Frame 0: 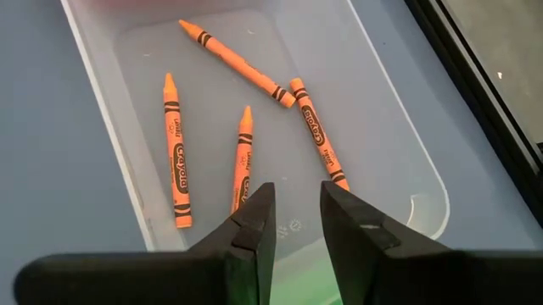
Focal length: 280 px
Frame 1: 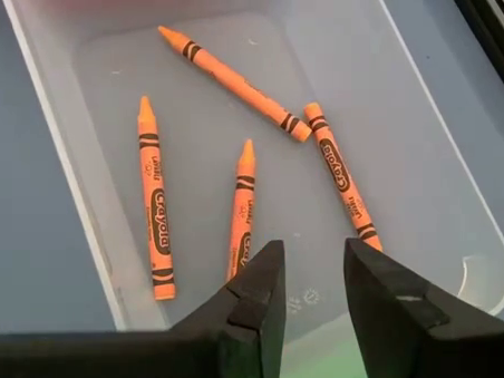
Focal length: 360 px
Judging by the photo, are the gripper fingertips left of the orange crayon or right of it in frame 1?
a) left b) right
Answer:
b)
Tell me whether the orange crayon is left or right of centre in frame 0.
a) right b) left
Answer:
b)
